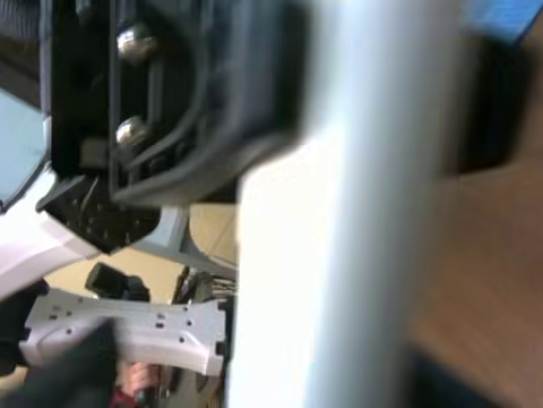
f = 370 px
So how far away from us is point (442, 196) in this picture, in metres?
About 0.412 m

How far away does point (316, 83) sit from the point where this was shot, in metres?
About 0.055 m

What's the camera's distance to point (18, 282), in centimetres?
About 27.9 cm

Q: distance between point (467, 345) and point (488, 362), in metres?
About 0.022 m

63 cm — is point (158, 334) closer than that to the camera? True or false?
True

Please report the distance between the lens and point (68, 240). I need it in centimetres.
About 24.4 cm

